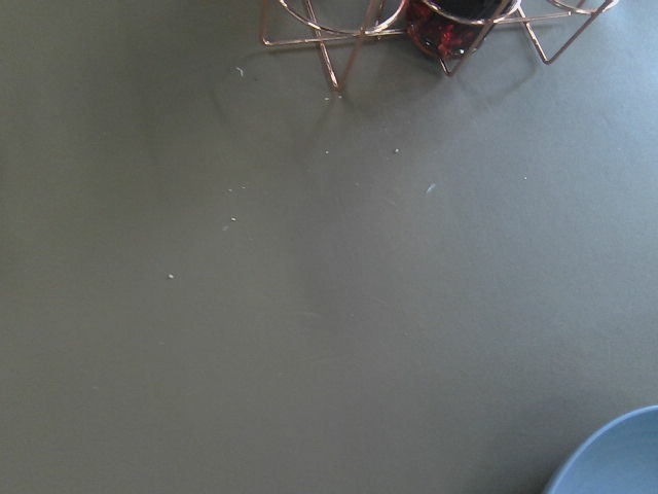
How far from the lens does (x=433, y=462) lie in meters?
0.26

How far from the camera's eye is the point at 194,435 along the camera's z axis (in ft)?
0.79

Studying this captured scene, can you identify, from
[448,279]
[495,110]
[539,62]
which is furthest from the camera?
[539,62]

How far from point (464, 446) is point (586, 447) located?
62 millimetres

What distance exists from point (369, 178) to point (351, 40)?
0.354ft

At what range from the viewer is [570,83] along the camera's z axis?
37.2 centimetres

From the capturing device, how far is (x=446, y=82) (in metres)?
0.35

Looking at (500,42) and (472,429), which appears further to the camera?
(500,42)

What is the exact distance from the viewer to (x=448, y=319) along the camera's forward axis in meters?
0.29

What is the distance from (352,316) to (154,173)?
0.464 ft

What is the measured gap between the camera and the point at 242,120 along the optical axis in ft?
0.99

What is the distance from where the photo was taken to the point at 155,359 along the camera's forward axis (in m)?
0.25

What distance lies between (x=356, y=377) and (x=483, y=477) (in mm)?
89

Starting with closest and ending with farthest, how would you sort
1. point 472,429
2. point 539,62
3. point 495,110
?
point 472,429, point 495,110, point 539,62

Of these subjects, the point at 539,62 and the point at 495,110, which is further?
the point at 539,62

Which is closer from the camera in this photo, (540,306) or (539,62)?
(540,306)

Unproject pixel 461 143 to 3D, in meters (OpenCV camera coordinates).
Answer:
(0.091, -0.074, 0.332)

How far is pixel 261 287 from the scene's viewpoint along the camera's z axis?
0.27m

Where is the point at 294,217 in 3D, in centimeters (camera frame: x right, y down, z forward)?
(-2.1, -1.9, 28.8)

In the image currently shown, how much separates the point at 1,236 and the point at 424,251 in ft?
0.78

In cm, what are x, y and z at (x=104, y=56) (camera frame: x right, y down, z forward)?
(-13.8, -11.9, 29.4)

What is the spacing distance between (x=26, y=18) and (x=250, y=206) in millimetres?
181

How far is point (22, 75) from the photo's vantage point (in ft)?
0.91
